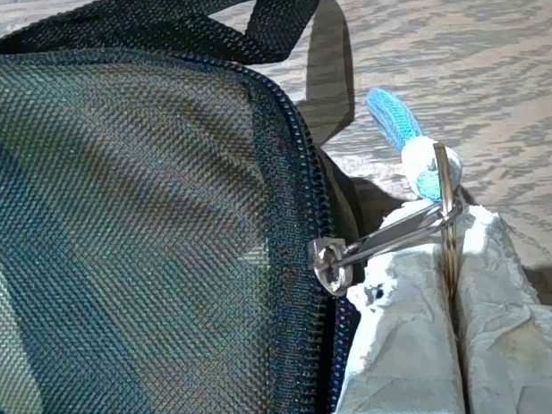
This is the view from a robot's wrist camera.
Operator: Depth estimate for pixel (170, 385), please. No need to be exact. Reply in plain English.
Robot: 13 centimetres or so.
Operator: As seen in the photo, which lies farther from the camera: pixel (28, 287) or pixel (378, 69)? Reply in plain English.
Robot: Looks like pixel (378, 69).
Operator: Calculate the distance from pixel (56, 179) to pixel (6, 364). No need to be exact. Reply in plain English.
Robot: approx 4 centimetres
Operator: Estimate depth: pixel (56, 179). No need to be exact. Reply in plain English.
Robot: About 14 centimetres.
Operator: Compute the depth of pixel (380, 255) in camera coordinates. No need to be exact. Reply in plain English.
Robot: 11 centimetres, roughly.
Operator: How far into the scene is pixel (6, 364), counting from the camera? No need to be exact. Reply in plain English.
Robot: Depth: 14 centimetres.
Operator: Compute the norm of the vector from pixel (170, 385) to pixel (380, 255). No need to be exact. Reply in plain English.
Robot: 5 centimetres
